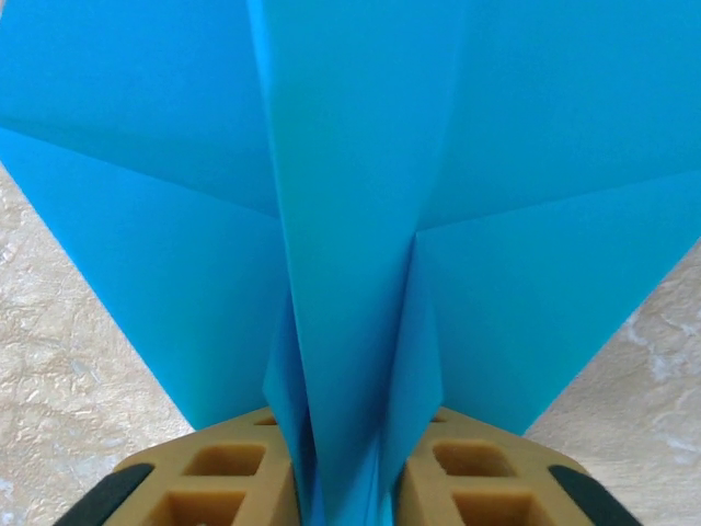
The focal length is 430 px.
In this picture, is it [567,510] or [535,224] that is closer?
[567,510]

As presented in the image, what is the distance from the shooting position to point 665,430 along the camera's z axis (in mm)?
89

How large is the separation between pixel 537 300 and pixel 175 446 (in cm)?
6.7

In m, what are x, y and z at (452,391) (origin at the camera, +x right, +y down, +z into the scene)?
(0.020, 0.025, 0.081)

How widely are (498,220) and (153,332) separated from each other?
2.62 inches

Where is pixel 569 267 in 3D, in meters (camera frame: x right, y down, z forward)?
(0.039, 0.001, 0.076)

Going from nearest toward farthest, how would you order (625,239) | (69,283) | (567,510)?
(567,510)
(625,239)
(69,283)

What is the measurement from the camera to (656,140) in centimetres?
7.1

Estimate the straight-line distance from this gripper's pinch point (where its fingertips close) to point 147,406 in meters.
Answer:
0.054

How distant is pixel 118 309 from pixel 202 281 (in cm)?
1.7

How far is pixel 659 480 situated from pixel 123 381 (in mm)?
126

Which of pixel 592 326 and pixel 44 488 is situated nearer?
pixel 592 326

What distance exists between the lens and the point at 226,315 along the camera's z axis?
0.080m

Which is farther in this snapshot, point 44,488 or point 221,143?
point 44,488

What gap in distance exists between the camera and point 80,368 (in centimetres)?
11.1

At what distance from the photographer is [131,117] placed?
71 mm

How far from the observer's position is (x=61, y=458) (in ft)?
0.383

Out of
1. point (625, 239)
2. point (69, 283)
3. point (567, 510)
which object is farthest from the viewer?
point (69, 283)

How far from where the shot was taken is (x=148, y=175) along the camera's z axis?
7.4cm

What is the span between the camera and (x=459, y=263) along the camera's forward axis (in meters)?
0.075

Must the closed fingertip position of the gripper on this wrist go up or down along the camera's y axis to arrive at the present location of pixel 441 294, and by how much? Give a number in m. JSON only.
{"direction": "up", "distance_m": 0.028}

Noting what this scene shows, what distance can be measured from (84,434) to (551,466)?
11.4 cm

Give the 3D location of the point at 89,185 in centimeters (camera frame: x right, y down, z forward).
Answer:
(-4.6, -1.3, 7.5)

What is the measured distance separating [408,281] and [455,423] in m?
0.028

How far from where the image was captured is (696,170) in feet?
0.235

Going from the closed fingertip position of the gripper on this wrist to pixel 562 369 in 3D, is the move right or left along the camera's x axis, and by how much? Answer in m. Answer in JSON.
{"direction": "right", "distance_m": 0.040}

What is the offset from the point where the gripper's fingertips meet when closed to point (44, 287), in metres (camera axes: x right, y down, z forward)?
(-0.078, -0.027, 0.015)
